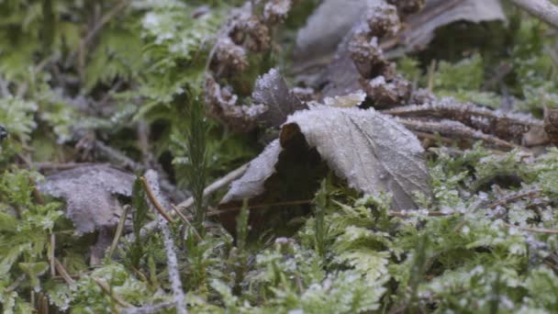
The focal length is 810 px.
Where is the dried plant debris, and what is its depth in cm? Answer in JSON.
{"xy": [354, 164], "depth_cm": 22.9}
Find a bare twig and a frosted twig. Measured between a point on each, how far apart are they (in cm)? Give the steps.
Bare twig: pixel (455, 131), depth ~ 25.6 cm
Frosted twig: pixel (460, 113), depth ~ 26.4 cm
Gap across the image ~ 0.7 cm
Depth gap = 26.4 - 25.6 = 0.8 cm
Distance = sqrt(gap across the image**2 + depth gap**2) = sqrt(0.7**2 + 0.8**2) = 1.1 cm
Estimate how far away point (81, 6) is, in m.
0.351
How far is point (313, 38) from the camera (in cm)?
32.1
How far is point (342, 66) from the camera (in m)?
0.292
